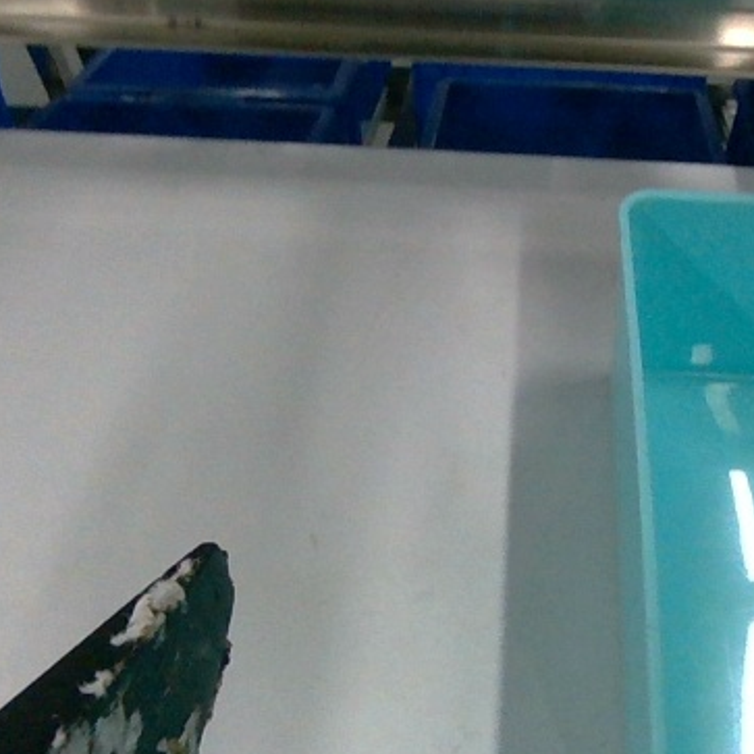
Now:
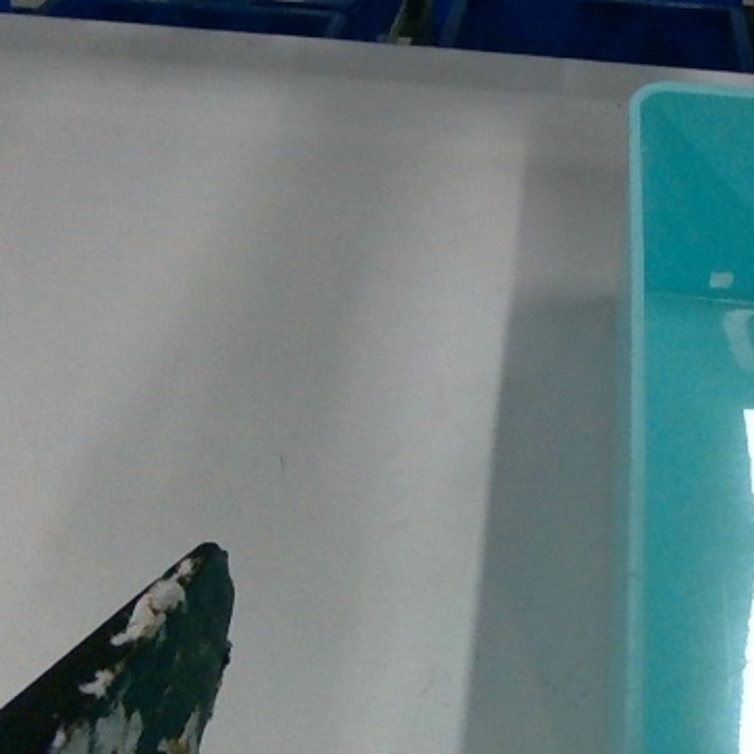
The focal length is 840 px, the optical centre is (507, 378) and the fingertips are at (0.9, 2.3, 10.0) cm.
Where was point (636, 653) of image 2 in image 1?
[657, 699]
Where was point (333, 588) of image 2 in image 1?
[363, 652]
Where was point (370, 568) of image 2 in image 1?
[397, 632]
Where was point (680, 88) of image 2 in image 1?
[664, 194]
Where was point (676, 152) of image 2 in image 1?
[662, 250]
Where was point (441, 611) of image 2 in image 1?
[467, 672]
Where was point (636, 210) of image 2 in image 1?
[630, 300]
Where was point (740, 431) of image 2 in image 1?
[728, 493]
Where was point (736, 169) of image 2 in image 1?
[717, 262]
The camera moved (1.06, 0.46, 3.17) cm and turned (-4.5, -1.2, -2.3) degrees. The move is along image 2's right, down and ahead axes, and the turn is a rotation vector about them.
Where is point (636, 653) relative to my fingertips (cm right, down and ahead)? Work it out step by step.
Match in image 1: (657, 699)
Lens distortion: small
With the camera's turn undone = (657, 699) rotated by (4.5, 1.2, 2.3) degrees = (660, 632)
Disparity in x = 660 - 636 = 24 px
Pixels from centre = 660 - 507 = 153 px
Depth = (focal length × move right - pixels from centre × move ahead) / disparity = (840 × 1.06 - 153 × 3.17) / 24 = (890.4 - 485.01) / 24 = 405.39 / 24 = 16.9 cm
Right of the camera = (x - centre x) × depth / focal length = (636 - 507) × 16.9 / 840 = 2.6 cm
Down from the camera = (y - centre y) × depth / focal length = (653 - 378) × 16.9 / 840 = 5.5 cm
Offset = (right, down, depth) - fingertips = (2.6, 5.5, 16.9) - (0.9, 2.3, 10.0) = (1.7, 3.2, 6.9) cm
If I closed now, would that point be between the fingertips? no
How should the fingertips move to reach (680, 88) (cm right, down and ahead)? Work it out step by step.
Match in image 1: (664, 194)
Lens distortion: small
With the camera's turn undone = (664, 194) rotated by (4.5, 1.2, 2.3) degrees = (694, 130)
Disparity in y = 130 - 88 = 42 px
Pixels from centre = 130 - 378 = -248 px
Depth = (focal length × move down - pixels from centre × move ahead) / disparity = (840 × 0.46 - (-248) × 3.17) / 42 = (386.4 - (-786.16)) / 42 = 1172.56 / 42 = 27.9 cm
Right of the camera = (x - centre x) × depth / focal length = (680 - 507) × 27.9 / 840 = 5.7 cm
Down from the camera = (y - centre y) × depth / focal length = (88 - 378) × 27.9 / 840 = -9.6 cm
Offset = (right, down, depth) - fingertips = (5.7, -9.6, 27.9) - (0.9, 2.3, 10.0) = (4.8, -11.9, 17.9) cm
If I closed now, would that point be between the fingertips? no
